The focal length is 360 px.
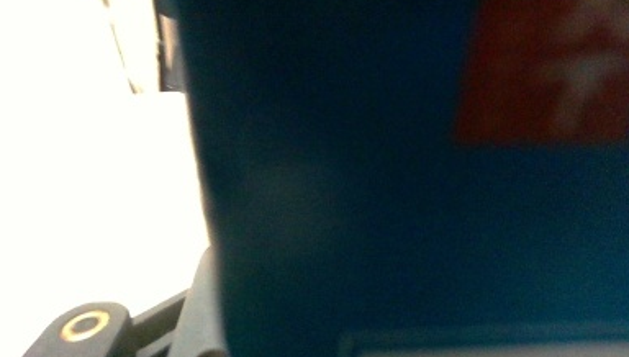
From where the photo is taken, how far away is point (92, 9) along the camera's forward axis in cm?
123.3

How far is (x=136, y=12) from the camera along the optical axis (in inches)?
51.16

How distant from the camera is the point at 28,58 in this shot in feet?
4.019

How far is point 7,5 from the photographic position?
1127 mm

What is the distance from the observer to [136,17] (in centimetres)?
130.8

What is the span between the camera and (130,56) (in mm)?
1373

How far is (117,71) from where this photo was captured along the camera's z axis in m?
1.382

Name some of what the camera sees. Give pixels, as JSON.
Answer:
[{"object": "cover", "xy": [429, 179]}]

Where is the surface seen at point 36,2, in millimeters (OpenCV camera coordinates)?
(-909, -577, 1155)

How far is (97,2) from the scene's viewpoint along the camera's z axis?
4.033 ft
